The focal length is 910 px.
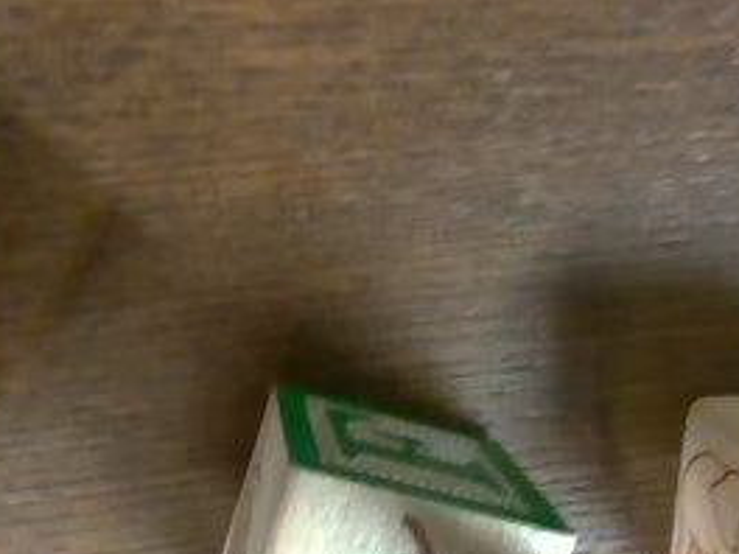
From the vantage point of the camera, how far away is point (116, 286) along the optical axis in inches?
4.32

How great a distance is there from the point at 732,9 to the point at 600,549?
70mm

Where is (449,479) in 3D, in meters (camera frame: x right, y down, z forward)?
(0.008, 0.022, 0.098)

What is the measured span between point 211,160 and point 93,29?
20 mm

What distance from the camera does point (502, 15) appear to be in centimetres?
11.2

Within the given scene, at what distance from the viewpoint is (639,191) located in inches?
4.64

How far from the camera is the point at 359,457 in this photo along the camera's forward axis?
9.6 centimetres

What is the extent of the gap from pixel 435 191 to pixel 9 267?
0.173 ft

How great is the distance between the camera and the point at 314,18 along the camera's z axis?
0.11 meters

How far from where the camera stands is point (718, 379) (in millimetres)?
124

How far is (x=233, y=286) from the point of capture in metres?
0.11

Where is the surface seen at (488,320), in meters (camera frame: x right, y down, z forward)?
(0.015, 0.006, 0.118)

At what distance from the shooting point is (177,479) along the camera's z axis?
4.52 inches

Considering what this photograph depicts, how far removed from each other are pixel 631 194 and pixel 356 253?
3.5cm

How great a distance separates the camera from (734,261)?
0.12 m

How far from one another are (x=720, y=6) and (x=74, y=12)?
0.251 feet

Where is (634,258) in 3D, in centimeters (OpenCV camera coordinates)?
(3.3, -0.2, 11.9)

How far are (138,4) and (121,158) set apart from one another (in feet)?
0.06
